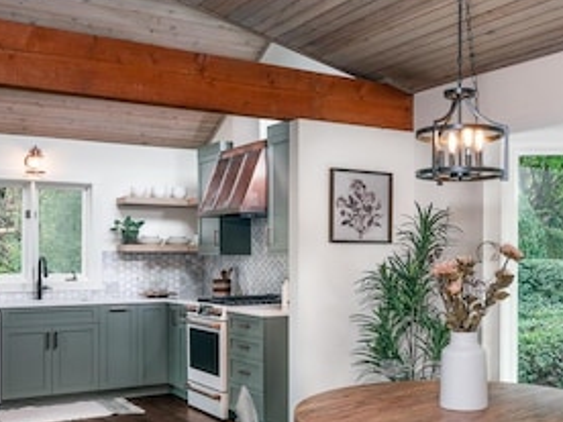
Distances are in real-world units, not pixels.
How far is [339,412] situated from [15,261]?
5.39 m

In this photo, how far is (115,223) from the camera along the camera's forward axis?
736 centimetres

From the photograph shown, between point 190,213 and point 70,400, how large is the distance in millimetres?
2265

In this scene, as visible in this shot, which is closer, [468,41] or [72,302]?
[468,41]

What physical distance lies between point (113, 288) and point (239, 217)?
158 cm

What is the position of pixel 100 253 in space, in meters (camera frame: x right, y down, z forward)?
(-1.74, 0.44, 7.31)

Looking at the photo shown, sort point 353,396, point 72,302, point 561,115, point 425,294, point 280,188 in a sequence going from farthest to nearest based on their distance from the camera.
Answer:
1. point 72,302
2. point 280,188
3. point 425,294
4. point 561,115
5. point 353,396

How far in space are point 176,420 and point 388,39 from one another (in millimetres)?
3439

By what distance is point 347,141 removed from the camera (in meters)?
4.58

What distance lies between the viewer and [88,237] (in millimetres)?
7318

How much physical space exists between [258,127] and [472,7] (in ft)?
10.8

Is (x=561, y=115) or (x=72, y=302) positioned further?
(x=72, y=302)

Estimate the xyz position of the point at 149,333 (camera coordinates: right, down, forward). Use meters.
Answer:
(-1.22, 1.17, 6.88)

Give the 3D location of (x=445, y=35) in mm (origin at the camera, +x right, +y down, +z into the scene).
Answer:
(928, -978, 3981)

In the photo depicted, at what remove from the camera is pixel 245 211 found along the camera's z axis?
19.5 feet

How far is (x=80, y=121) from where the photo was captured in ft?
23.1

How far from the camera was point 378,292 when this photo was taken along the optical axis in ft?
14.9

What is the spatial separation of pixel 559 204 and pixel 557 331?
2.56 ft

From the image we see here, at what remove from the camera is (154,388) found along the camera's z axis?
6.98 metres

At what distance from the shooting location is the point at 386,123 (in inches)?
186

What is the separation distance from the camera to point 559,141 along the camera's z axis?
13.8 feet

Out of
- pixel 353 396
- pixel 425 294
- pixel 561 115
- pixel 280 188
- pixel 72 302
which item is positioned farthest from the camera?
pixel 72 302
